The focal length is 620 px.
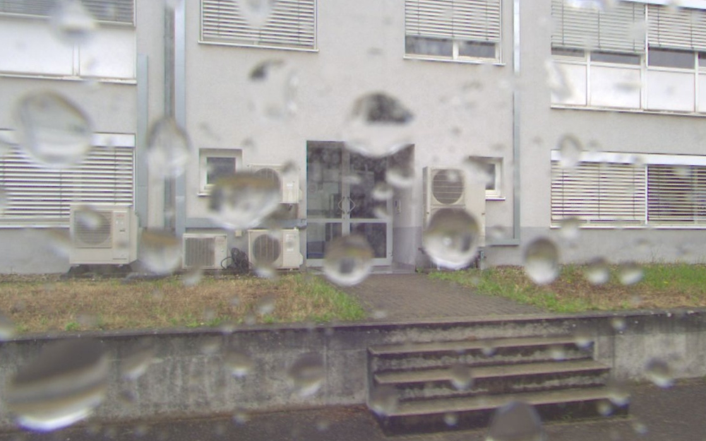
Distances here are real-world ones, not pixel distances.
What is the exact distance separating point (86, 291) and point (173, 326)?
9.27ft

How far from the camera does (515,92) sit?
37.2ft

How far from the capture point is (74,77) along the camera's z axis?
10182 millimetres

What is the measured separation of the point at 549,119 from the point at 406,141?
111 inches

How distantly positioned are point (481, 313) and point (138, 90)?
22.7ft

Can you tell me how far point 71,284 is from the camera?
879cm

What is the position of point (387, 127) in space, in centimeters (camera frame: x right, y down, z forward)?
(62, -156, 1088)

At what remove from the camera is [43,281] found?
29.3 ft

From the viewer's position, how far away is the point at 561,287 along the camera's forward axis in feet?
26.5

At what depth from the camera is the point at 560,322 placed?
548cm

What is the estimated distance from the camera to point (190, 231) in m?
10.3

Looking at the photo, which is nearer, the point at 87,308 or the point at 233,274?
the point at 87,308

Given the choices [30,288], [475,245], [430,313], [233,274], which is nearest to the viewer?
[430,313]

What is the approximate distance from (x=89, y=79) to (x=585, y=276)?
8330 mm

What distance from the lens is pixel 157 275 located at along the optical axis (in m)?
9.06

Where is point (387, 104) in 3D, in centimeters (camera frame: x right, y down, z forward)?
(62, -195, 1086)

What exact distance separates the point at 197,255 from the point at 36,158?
2.83 meters

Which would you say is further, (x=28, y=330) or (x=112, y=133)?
(x=112, y=133)

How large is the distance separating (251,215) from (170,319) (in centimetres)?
500

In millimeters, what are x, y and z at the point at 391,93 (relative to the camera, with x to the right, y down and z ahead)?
(684, -2154, 10896)

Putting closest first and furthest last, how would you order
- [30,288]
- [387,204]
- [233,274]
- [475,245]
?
1. [30,288]
2. [233,274]
3. [475,245]
4. [387,204]

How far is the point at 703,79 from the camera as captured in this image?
1226 cm

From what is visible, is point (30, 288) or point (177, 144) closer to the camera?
point (30, 288)
